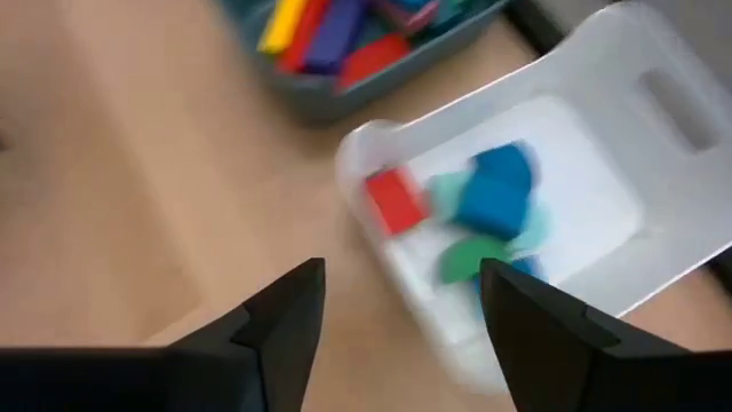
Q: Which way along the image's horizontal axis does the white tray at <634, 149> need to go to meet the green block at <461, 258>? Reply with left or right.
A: left
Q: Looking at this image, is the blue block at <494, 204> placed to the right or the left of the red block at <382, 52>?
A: right
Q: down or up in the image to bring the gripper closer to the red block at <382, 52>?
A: up
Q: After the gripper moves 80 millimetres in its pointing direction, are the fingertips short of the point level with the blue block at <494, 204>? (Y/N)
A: Y
